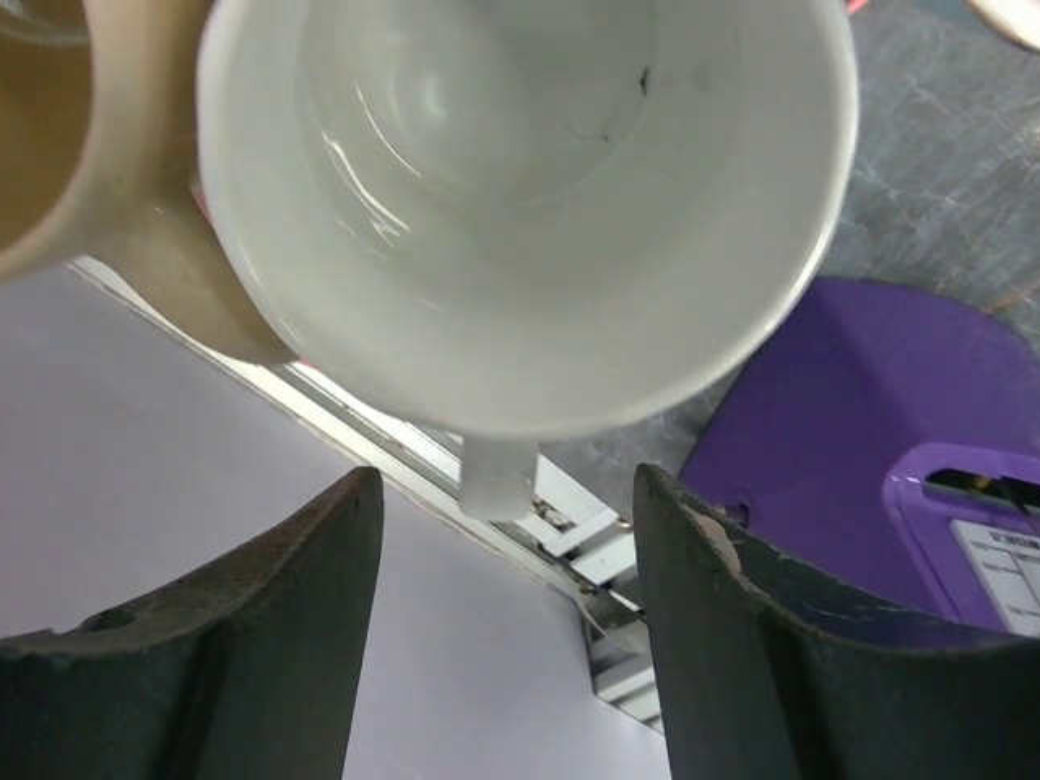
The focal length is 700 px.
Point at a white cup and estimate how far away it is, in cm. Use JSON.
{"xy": [525, 182], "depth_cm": 18.2}
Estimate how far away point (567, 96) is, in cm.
17.2
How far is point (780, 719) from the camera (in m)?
0.067
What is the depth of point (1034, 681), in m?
0.039
